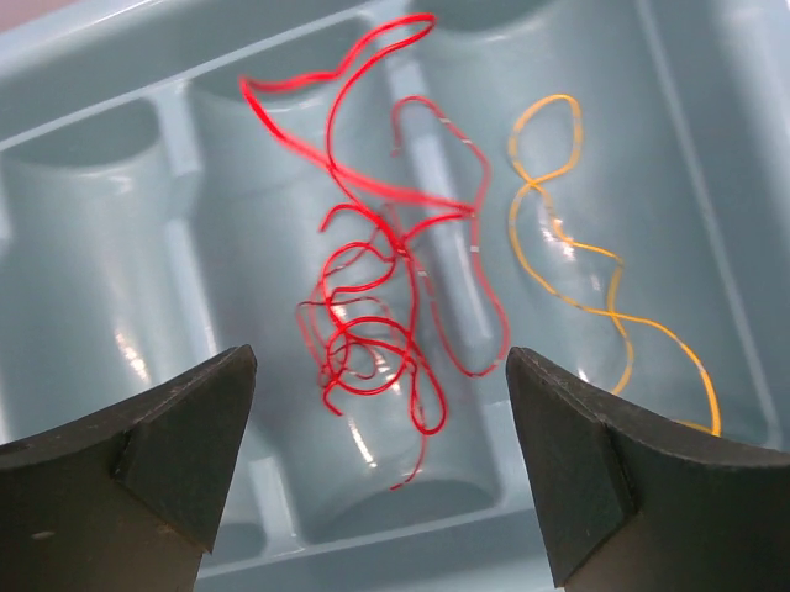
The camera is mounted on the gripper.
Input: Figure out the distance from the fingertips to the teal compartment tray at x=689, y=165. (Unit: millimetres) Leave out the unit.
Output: 170
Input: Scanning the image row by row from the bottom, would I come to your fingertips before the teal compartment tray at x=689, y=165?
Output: yes
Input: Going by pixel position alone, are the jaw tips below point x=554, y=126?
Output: yes
